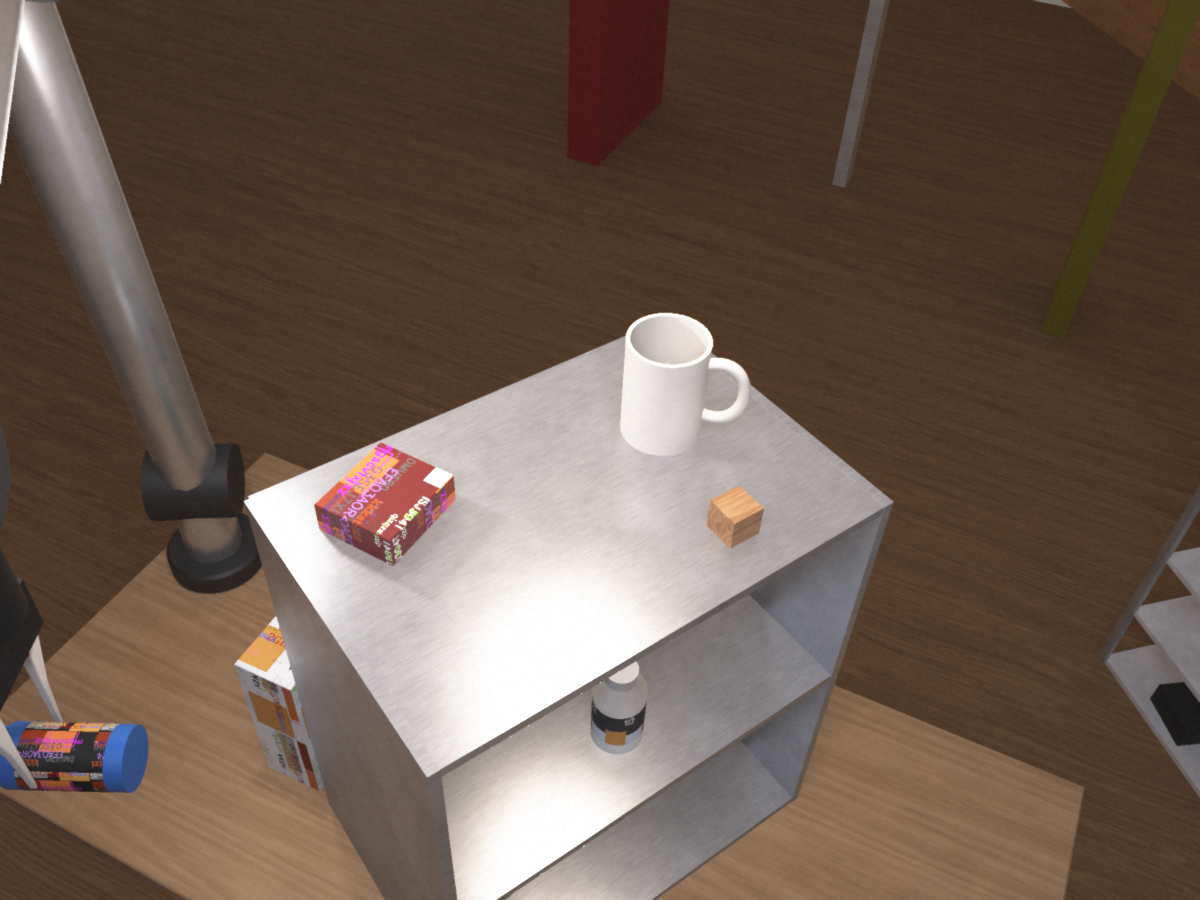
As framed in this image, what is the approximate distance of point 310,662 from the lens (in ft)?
3.013

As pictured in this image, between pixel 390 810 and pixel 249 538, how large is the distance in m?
0.658

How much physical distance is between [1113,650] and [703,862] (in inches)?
53.99

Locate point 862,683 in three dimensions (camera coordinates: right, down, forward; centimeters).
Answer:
(52.0, 46.2, 215.6)

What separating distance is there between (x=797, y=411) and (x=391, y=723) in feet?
6.951

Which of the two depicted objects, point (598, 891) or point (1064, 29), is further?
point (1064, 29)

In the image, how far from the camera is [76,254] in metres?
1.026

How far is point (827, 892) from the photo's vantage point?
116.0cm

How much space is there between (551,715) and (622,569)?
0.811 feet

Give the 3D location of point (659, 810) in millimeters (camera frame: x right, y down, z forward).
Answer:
(66, 400, 1210)

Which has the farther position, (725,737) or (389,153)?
(389,153)

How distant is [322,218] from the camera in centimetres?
328.9

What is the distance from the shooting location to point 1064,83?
4.139m

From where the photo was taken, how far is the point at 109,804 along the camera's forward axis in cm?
120.3

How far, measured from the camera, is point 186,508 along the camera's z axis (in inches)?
51.98

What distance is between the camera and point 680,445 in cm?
92.4

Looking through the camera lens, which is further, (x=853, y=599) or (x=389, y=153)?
(x=389, y=153)
